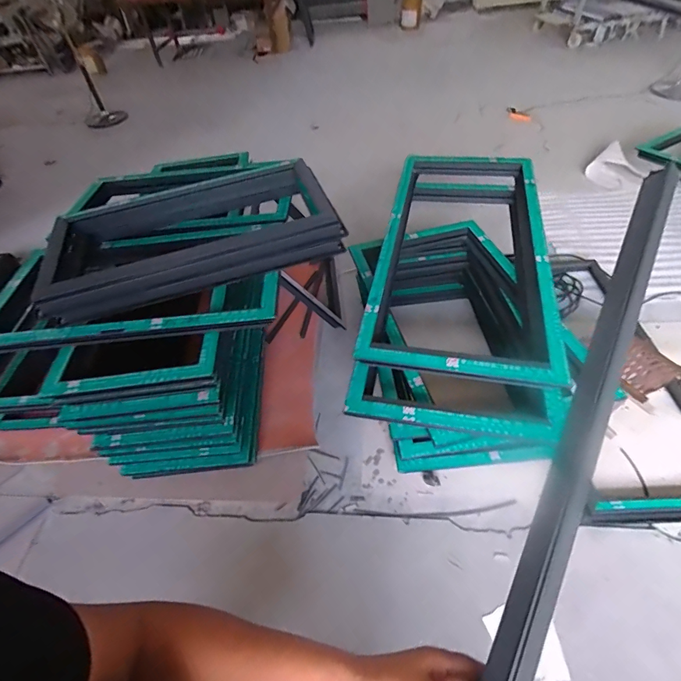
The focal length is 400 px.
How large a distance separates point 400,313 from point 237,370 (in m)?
0.94

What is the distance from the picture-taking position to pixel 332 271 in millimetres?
2212

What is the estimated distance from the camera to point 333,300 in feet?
6.95

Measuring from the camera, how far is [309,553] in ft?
4.63

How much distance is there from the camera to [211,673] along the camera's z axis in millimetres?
334

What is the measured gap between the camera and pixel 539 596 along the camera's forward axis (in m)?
0.33

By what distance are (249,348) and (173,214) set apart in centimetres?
57.9

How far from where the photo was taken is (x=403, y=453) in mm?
1227

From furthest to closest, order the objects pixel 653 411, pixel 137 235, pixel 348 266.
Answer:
pixel 348 266 → pixel 653 411 → pixel 137 235

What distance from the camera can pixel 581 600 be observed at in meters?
1.19

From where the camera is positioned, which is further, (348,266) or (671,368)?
(348,266)

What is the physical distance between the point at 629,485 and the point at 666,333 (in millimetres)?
870

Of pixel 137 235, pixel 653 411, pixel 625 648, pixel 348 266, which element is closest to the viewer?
pixel 625 648

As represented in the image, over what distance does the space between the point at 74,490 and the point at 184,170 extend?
146.9cm

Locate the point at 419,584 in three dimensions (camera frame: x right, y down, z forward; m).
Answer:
(0.267, 0.826, 1.347)

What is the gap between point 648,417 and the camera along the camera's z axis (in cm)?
158.4

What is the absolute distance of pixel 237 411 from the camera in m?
1.45

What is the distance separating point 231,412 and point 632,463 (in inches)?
58.14

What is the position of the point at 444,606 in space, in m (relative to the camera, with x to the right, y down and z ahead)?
(0.341, 0.868, 1.297)

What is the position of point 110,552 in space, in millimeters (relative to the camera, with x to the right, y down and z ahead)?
(-854, 784, 1472)

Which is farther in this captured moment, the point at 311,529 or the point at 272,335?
the point at 272,335

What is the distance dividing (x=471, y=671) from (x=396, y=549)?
1.15 m

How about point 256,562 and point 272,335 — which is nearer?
point 256,562
